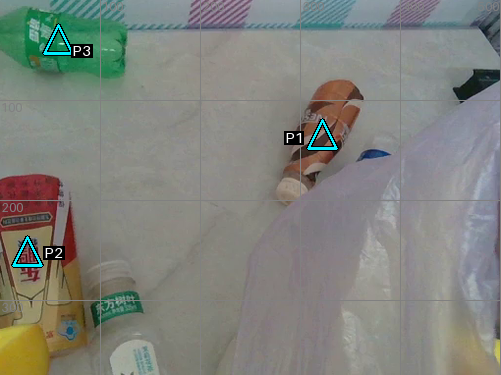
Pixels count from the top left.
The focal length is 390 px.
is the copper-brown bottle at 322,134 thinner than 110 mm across Yep
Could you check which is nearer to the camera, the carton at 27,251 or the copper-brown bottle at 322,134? The carton is nearer.
